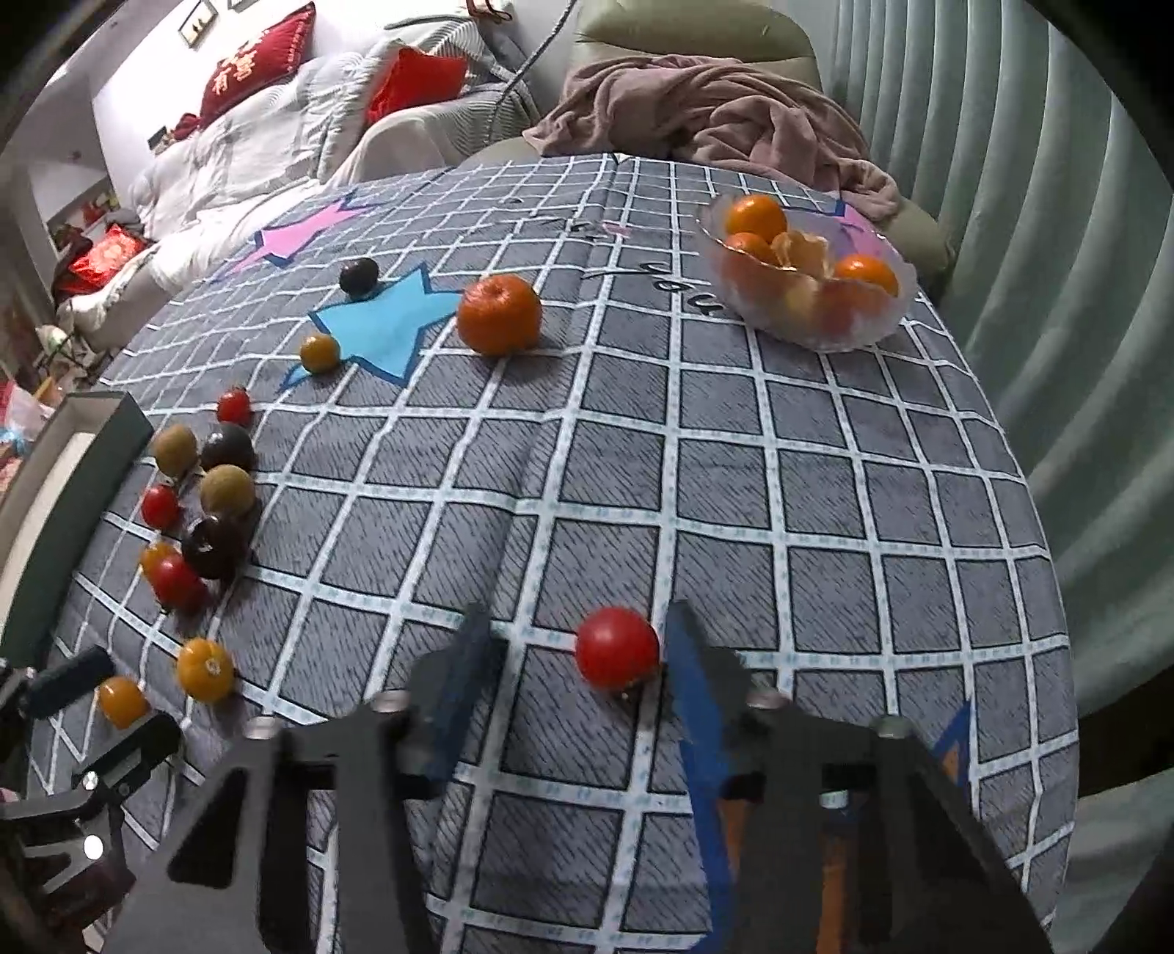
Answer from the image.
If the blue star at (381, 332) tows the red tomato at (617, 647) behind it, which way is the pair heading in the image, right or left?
left

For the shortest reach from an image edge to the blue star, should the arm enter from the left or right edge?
left

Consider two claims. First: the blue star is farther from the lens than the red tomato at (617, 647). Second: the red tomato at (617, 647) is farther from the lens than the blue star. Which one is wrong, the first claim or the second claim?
the second claim

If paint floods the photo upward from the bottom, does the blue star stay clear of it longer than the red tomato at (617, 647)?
yes

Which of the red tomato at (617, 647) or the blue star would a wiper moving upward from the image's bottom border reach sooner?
the red tomato

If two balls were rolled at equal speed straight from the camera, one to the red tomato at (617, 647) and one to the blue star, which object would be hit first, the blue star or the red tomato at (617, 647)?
the red tomato

